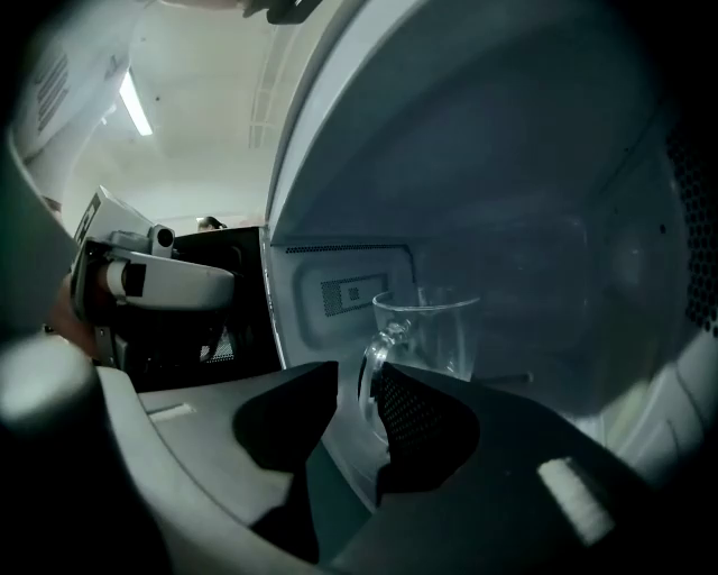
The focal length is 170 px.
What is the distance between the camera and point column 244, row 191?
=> 2.48m
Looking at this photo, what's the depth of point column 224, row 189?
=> 2.29m
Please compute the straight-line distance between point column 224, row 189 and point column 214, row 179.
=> 0.27m
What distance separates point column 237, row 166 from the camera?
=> 2.28m
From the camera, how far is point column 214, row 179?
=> 2.14m
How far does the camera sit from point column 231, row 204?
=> 2.42m
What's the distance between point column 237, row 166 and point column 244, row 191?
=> 0.48m
